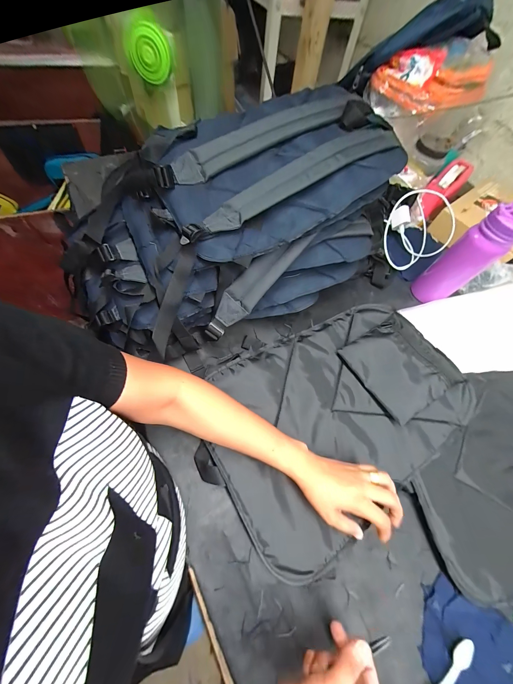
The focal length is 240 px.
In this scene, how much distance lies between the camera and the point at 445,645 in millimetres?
312

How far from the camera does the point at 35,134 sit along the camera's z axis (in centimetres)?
101.9

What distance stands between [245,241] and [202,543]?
1.455 feet

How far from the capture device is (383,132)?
0.43m

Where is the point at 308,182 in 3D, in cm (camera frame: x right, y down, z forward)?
(8.3, -25.4, 38.0)

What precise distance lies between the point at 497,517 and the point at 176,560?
0.48 metres

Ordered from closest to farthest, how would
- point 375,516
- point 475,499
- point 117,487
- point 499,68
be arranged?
point 117,487 → point 375,516 → point 475,499 → point 499,68

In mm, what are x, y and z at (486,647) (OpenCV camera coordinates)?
(300, 399, 310)

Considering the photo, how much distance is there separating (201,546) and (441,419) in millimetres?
425

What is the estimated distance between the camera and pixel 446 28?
56.0cm

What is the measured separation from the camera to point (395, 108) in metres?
0.61

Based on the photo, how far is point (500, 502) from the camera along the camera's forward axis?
15.09 inches

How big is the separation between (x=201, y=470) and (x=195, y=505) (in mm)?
52

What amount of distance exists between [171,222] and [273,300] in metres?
0.22

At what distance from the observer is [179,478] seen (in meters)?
0.37

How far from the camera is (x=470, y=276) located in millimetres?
497

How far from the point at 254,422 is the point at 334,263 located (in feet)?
1.07

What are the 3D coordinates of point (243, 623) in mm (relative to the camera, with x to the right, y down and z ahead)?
(-17, 361, 305)

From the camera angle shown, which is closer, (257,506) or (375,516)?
(375,516)

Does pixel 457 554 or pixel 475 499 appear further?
pixel 475 499

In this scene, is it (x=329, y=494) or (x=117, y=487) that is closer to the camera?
(x=117, y=487)

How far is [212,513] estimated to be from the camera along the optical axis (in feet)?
1.16

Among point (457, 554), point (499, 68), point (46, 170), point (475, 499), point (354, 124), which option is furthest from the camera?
point (46, 170)
